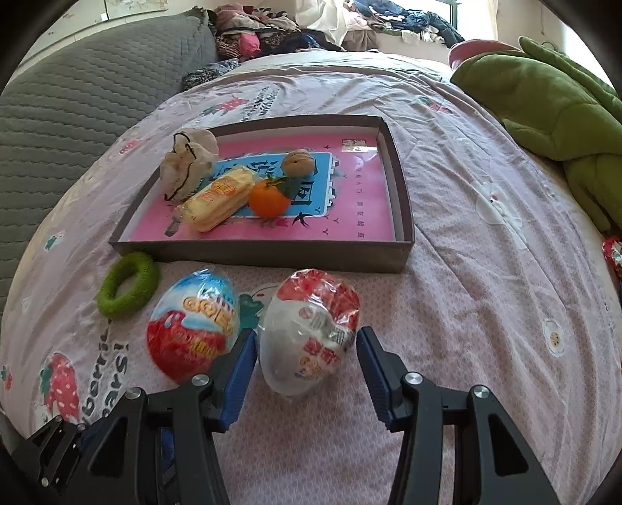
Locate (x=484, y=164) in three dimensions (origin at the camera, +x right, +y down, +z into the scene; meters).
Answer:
(0.238, -0.146, 0.235)

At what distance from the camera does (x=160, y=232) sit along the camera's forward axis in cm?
22.2

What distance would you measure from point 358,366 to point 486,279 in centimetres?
12.4

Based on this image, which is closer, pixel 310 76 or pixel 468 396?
pixel 468 396

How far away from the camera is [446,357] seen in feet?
0.42

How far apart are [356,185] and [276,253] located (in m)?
0.12

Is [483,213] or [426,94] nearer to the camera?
[483,213]

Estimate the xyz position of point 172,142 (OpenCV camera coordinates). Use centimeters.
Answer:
(-26.4, -24.9, 35.5)

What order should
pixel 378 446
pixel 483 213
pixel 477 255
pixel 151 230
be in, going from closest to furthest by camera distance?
pixel 378 446 → pixel 477 255 → pixel 483 213 → pixel 151 230

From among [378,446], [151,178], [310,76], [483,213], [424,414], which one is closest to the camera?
[424,414]

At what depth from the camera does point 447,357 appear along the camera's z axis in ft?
0.42

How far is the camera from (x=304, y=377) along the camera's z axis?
0.11 m

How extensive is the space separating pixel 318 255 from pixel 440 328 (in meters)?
0.10

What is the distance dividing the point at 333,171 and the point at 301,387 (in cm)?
21.6

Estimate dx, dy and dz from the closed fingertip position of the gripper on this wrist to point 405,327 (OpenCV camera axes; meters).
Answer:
(0.063, 0.001, 0.017)

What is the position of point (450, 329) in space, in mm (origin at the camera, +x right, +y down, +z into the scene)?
(96, 40, 138)

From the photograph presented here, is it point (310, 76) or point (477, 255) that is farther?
point (310, 76)

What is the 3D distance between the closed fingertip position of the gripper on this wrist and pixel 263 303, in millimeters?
52

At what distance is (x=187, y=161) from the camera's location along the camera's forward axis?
23.6 centimetres

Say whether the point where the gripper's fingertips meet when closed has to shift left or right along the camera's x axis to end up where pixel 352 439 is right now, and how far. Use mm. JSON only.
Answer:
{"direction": "right", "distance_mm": 23}

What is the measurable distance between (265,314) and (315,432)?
7.6 centimetres

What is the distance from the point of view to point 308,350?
4.06 inches

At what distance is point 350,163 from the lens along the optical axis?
0.814ft

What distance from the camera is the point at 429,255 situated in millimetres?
175

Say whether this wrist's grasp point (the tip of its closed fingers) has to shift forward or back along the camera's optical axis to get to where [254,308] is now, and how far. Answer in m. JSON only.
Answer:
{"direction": "forward", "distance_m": 0.035}

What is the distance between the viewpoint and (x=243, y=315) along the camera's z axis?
16.2 cm

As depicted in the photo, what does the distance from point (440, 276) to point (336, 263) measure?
0.265ft
